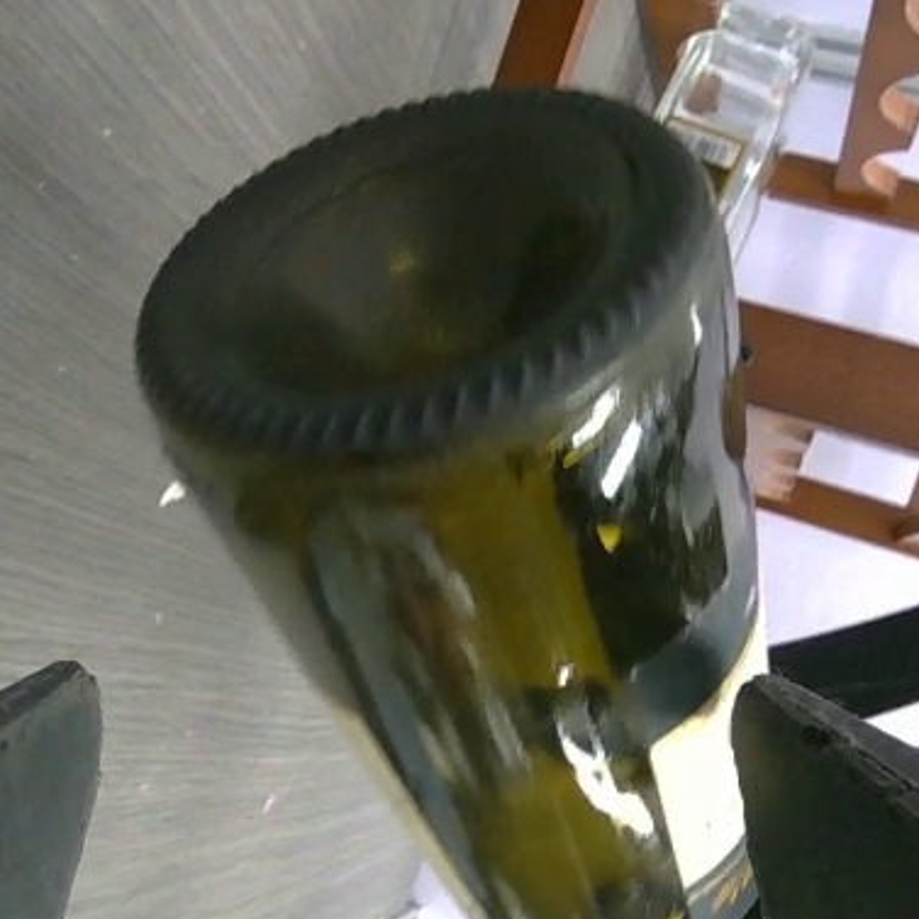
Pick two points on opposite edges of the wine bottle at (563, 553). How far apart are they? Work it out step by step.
True size ≈ 6.4 cm
Opposite edges: (250, 579), (753, 538)
Size in the image = √((753 - 250)² + (579 - 538)²) = 505 px
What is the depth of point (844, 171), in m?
0.57
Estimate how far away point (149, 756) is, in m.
0.32
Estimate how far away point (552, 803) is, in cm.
15.2
